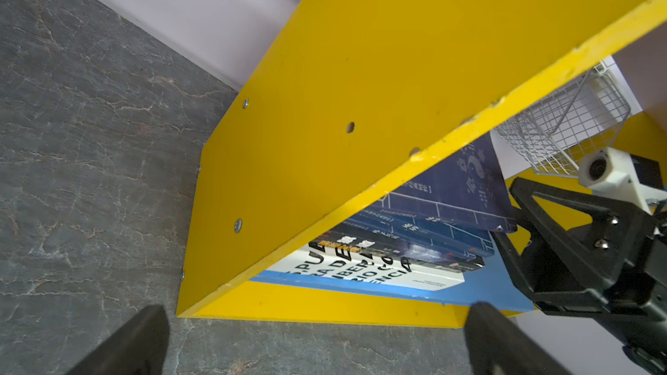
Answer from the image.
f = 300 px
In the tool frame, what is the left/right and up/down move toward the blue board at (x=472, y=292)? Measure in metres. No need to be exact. right 0.21 and down 0.24
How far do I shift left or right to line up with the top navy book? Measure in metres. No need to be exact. right 0.11
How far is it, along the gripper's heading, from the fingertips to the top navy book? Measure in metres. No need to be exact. 0.13
